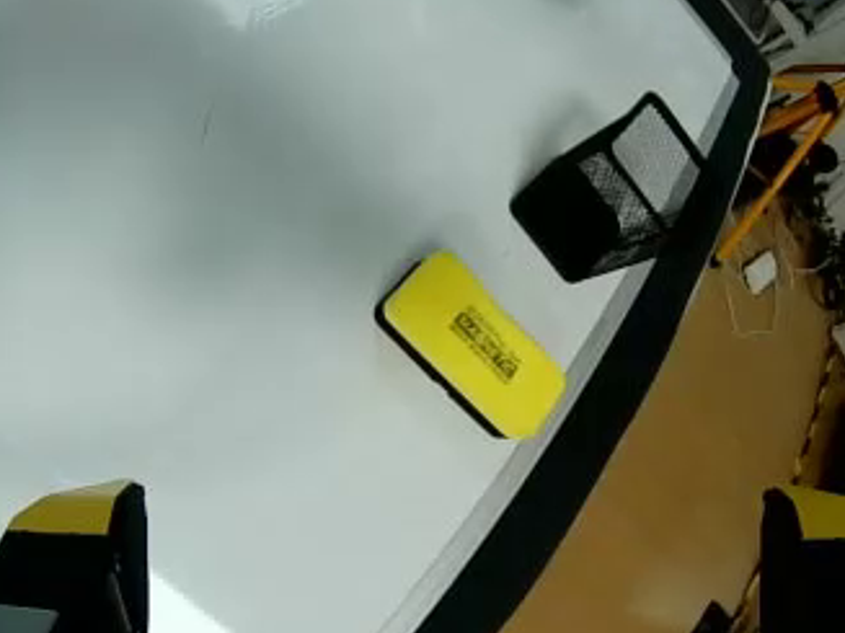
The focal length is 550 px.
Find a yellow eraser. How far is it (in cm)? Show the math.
Pixel: (445, 319)
Edge pixels: (442, 383), (507, 316)
Size in the image = √((507 − 442)² + (383 − 316)²) = 93 px
Actual size ≈ 5.2 cm
Depth = focal length × actual size ÷ size in the image = 550 × 5.2 ÷ 93 = 30.8 cm
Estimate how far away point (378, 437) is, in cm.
27.5
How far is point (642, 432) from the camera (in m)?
1.388
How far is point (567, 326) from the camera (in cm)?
35.3
